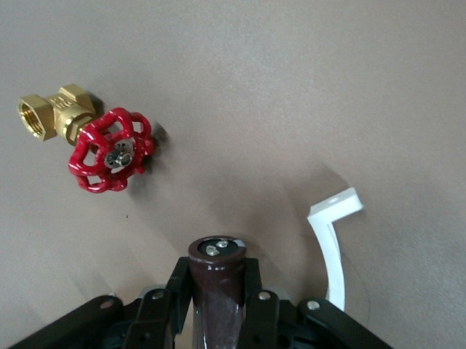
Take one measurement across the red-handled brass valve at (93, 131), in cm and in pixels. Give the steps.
Real span ≈ 6.7 cm
Endpoints: (58, 93), (132, 174)
Span in the image = √((132 - 58)² + (174 - 93)²) = 110 px
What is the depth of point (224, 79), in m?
0.164
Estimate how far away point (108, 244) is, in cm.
19.8
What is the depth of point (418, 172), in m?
0.144
